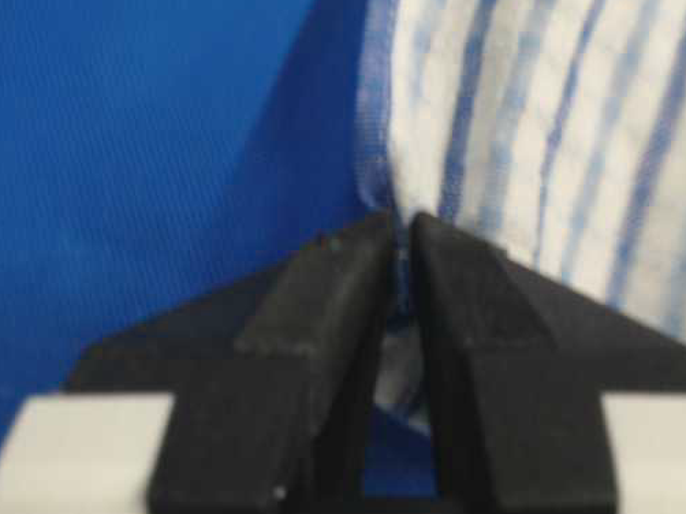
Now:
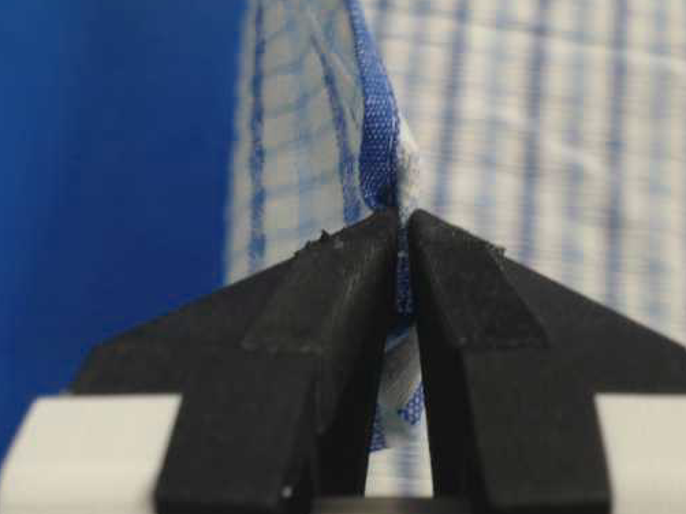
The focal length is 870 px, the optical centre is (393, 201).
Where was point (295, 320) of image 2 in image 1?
on the gripper
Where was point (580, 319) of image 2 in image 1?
on the gripper
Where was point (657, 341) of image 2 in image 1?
on the gripper
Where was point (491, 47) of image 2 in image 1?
out of view
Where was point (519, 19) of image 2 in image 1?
out of view
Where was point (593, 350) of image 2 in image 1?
on the gripper
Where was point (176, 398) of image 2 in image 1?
on the gripper
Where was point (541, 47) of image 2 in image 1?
out of view
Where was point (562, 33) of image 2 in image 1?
out of view
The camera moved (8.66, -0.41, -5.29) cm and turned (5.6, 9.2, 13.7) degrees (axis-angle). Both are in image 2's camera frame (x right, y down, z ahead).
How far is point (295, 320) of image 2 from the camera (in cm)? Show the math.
Match in image 1: it moves with the camera, so can't triangulate
Depth by eye ≈ 9.0 cm
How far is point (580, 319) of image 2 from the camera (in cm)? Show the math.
Match in image 1: it moves with the camera, so can't triangulate
Depth by eye ≈ 9.7 cm
